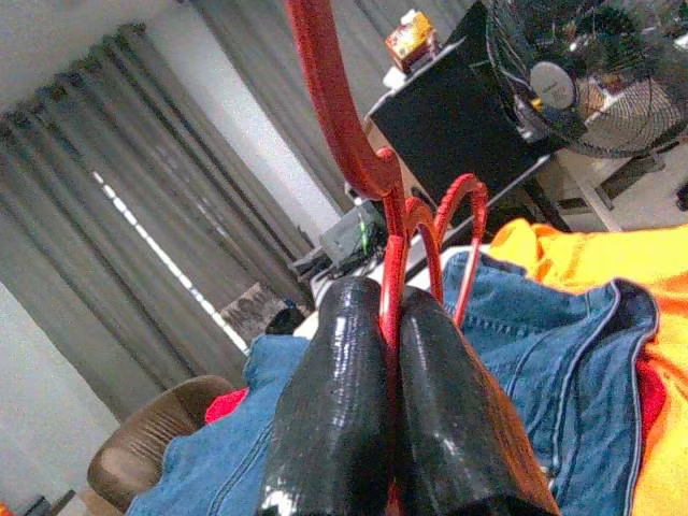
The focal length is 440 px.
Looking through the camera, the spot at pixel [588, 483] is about 214 mm away.
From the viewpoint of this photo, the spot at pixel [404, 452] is 62 mm away.
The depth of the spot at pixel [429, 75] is 1046 mm.
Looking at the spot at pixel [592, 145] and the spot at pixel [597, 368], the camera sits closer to the spot at pixel [597, 368].
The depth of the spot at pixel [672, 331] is 277 mm.
